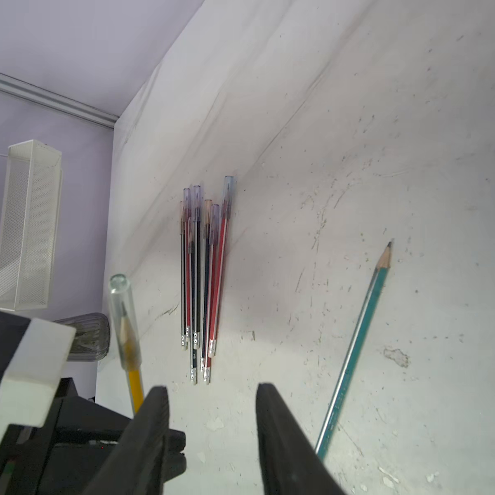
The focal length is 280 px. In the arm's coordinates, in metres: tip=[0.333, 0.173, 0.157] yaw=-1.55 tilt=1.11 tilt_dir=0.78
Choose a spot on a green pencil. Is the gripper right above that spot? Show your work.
Green pencil: at (380, 274)
Spot straight below the gripper: (394, 362)
Offset right in the picture ≈ 0.001 m
Offset up in the picture ≈ 0.051 m
Picture right, in the arm's axes = (cos(yaw), sin(yaw)) = (cos(-1.55), sin(-1.55)) = (0.021, -1.000)
Picture up, in the arm's axes = (-sin(yaw), cos(yaw)) = (1.000, 0.021)
Move = offset right × picture right + offset up × picture up = 0.001 × (0.021, -1.000) + 0.051 × (1.000, 0.021) = (0.051, 0.000) m
Goal = tip + move = (0.333, 0.173) + (0.051, 0.000) = (0.384, 0.173) m
Length of the move = √(0.051² + 0.000²) = 0.051 m
Lined up (within 0.02 m)? 0.051 ≥ 0.02, so no
